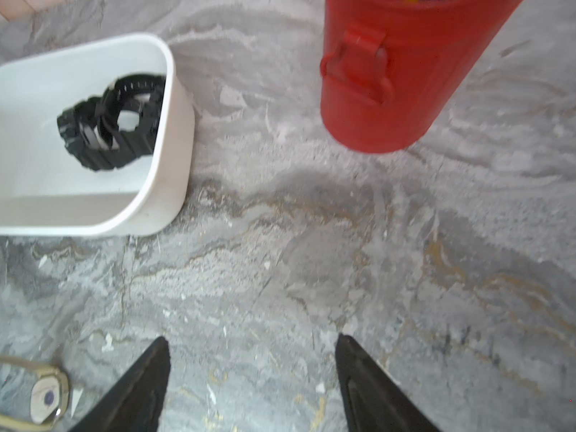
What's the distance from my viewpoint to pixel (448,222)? 19.2cm
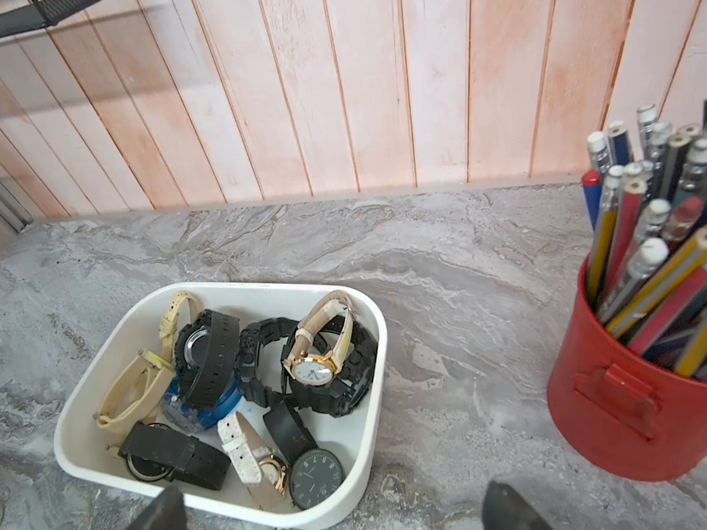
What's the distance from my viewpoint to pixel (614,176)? 16.9cm
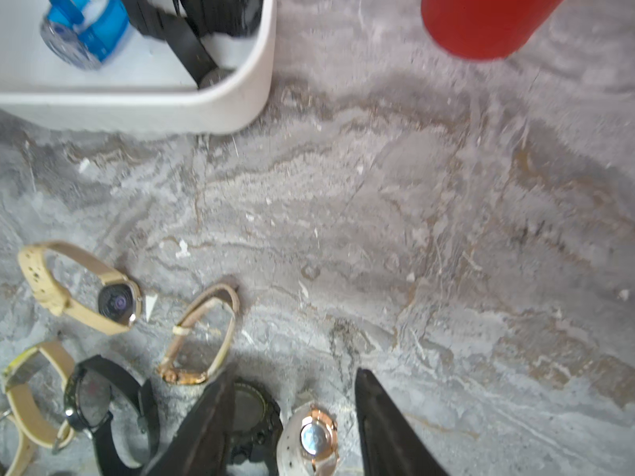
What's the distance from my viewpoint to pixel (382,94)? 22.3cm
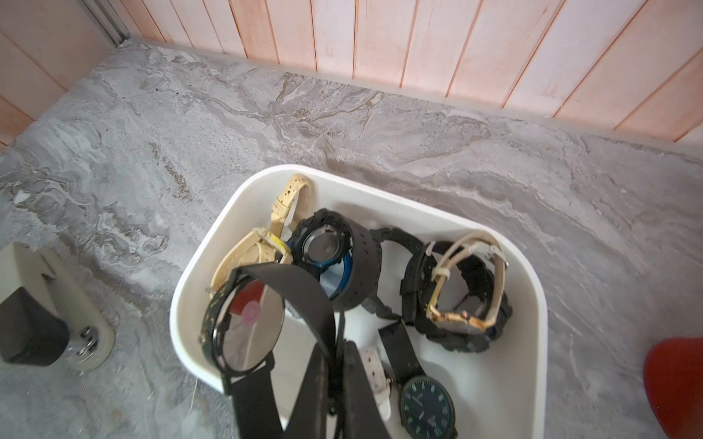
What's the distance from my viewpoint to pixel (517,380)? 15.9cm
